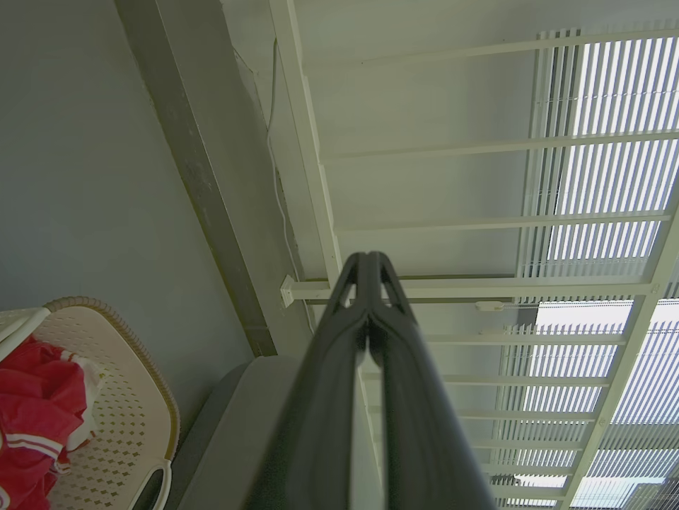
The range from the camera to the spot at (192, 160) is 27 in.
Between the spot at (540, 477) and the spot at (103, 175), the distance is 71 in.
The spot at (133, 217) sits 23 in from the camera.
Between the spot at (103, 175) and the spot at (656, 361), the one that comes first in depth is the spot at (103, 175).
